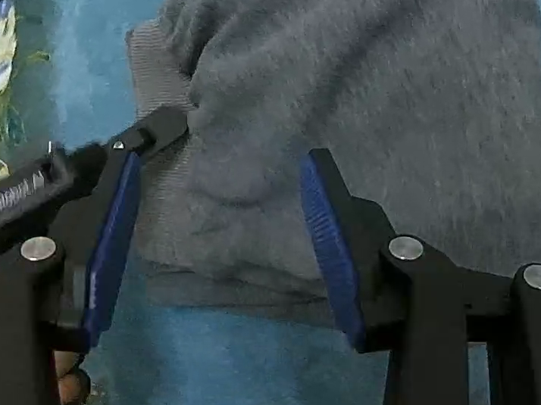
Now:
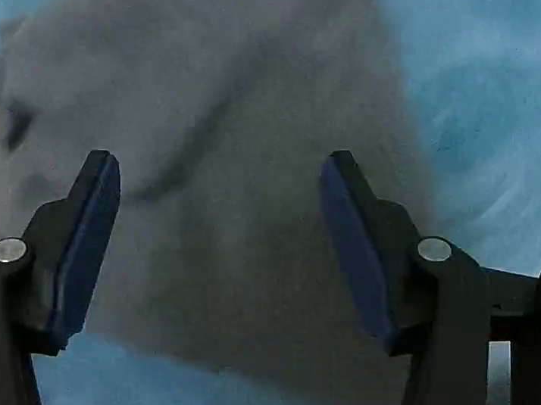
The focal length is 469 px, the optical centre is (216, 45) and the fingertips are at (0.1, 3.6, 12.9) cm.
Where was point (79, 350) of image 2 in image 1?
[180, 347]
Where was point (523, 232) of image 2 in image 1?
out of view
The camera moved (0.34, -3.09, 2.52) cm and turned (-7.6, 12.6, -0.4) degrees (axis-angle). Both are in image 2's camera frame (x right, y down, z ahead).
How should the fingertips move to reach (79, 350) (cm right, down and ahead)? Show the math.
In image 1: (180, 347)
Lens distortion: too large to triangulate
Depth ≈ 22.4 cm
Right of the camera ≈ -8.0 cm
Down from the camera ≈ 17.9 cm
Offset = (right, down, depth) − fingertips = (-8.0, 17.9, 22.4) − (0.1, 3.6, 12.9) = (-8.1, 14.3, 9.5) cm
Would closing now pinch that exact spot? no
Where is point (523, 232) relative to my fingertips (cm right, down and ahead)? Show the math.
In image 1: out of view, so can't triangulate
Depth ≈ 13.5 cm
Right of the camera ≈ 11.3 cm
Down from the camera ≈ 6.9 cm
Offset = (right, down, depth) − fingertips = (11.3, 6.9, 13.5) − (0.1, 3.6, 12.9) = (11.2, 3.3, 0.6) cm
Would closing now pinch that exact spot? no
